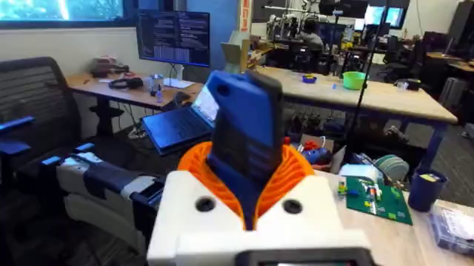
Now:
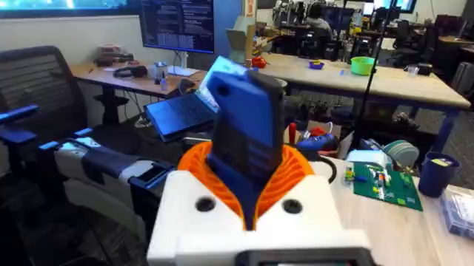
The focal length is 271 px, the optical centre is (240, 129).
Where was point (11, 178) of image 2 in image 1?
[1, 190]
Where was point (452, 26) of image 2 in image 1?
[440, 42]
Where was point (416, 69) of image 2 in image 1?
[405, 84]
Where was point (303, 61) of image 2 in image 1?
[296, 75]
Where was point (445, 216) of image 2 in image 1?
[434, 230]
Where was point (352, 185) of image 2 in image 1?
[345, 199]
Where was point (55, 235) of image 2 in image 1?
[44, 248]
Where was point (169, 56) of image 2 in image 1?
[165, 68]
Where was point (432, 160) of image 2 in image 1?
[421, 176]
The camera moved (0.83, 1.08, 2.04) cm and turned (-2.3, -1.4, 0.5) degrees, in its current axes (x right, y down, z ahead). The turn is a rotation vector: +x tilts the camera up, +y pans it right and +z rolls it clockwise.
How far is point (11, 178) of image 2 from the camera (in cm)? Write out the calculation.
In image 1: (1, 190)
Lens distortion: small
Without the rotation = (1, 190) rotated by (2.3, 1.4, -0.5) degrees = (15, 180)
Parallax in x = 15 − 11 = 4 px, too small to triangulate
Estimated depth ≈ 196.2 cm
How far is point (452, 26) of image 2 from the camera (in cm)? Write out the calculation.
In image 1: (440, 42)
Lens distortion: small
Without the rotation = (440, 42) rotated by (2.3, 1.4, -0.5) degrees = (453, 26)
Parallax in x = 453 − 452 = 1 px, too small to triangulate
Estimated depth ≈ 485.5 cm
